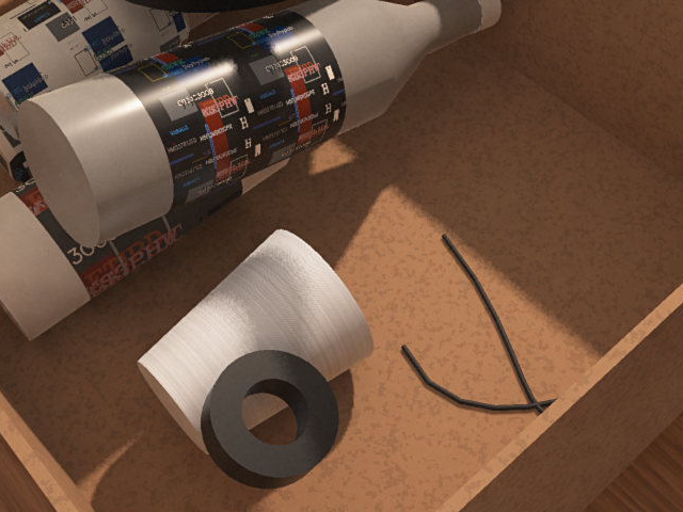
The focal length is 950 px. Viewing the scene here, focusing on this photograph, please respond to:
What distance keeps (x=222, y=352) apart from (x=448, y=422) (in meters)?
0.132

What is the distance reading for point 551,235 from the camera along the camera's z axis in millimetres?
576

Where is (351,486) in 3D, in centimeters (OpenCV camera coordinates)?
(0.5, 12.0, 49.5)

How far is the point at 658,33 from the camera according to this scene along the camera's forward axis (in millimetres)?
530

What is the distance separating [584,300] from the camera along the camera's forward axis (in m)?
0.547

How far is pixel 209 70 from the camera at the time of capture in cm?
47.2

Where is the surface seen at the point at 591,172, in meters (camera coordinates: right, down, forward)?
(0.160, -0.053, 0.601)

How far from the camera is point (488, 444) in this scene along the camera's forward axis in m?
0.502

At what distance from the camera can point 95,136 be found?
436 millimetres

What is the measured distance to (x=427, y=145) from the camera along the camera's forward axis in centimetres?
62.6

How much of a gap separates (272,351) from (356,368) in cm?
9.7

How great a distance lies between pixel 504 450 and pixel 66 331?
0.328m

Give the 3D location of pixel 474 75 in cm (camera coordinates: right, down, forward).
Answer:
(9.3, -12.6, 66.0)

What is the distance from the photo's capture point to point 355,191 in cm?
60.9

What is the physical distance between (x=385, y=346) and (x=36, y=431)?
0.651 ft

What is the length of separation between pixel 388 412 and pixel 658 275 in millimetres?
180

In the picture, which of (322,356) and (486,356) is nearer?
(322,356)

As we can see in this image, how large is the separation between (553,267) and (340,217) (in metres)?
0.135

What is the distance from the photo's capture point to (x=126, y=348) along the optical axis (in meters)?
0.557
